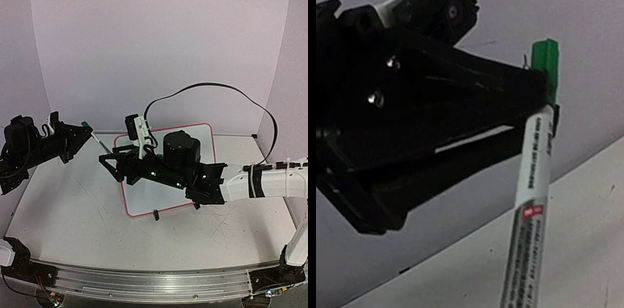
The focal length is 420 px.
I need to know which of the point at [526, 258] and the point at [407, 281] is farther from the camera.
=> The farther one is the point at [407, 281].
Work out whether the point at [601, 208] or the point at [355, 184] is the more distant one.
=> The point at [601, 208] sits farther back.
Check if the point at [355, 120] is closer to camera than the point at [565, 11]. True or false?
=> True.
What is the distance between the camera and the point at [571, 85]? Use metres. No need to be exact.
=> 0.66 m.
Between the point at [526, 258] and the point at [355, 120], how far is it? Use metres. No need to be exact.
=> Approximately 0.08 m.
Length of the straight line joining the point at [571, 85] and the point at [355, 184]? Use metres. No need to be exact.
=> roughly 0.55 m
